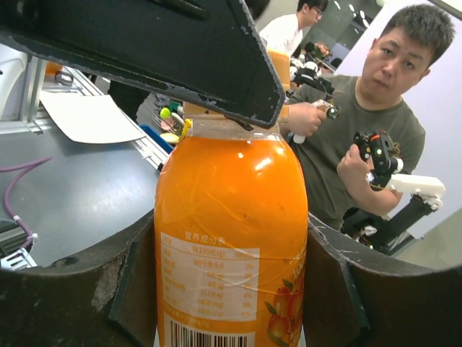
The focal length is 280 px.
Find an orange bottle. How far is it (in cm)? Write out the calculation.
Location: (232, 210)
Edges: (154, 225), (307, 225)
Span in the image = 307 - 154 = 153 px
Physical span: about 5.4 cm
Distance from the camera = focal length * physical span / span in the image = 280 * 5.4 / 153 = 9.9 cm
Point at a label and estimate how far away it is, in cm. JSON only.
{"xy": [201, 263], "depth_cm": 7.4}
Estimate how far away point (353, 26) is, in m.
4.248
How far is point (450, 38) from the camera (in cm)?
73.7
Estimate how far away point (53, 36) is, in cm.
7.2
